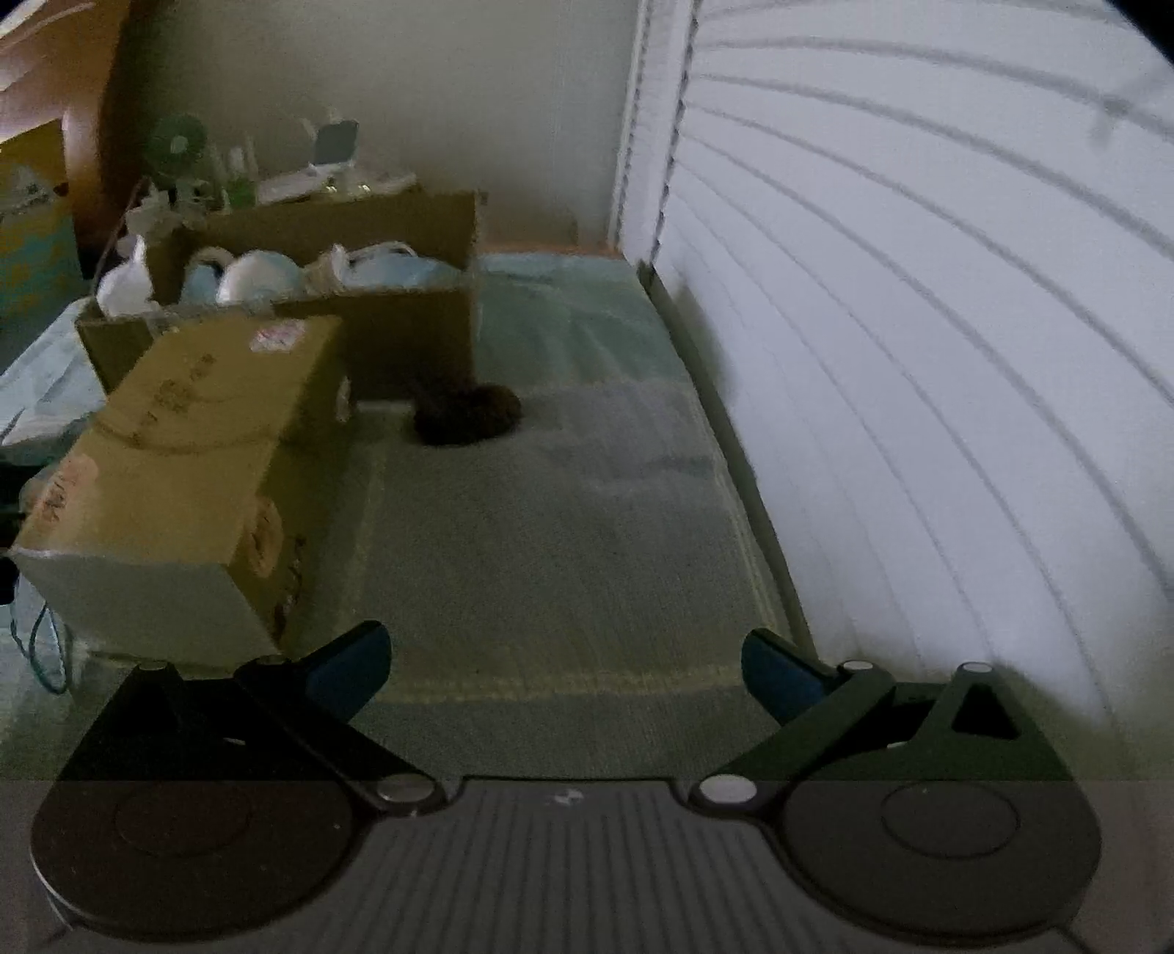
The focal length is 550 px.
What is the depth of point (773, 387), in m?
0.232
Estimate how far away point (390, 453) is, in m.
0.223
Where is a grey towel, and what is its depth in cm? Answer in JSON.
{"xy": [557, 529], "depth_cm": 19.8}
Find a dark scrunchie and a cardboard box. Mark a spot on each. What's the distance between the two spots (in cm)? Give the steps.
Dark scrunchie: pixel (467, 415), depth: about 22.5 cm
Cardboard box: pixel (395, 323), depth: about 22.1 cm
Offset in the image plane: about 5.2 cm
Depth offset = 22.5 - 22.1 = 0.4 cm
Total distance = sqrt(offset in the image plane^2 + depth offset^2) = sqrt(5.2^2 + 0.4^2) = 5.2 cm
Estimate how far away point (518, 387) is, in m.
0.259
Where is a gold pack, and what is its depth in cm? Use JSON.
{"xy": [175, 470], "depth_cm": 13.0}
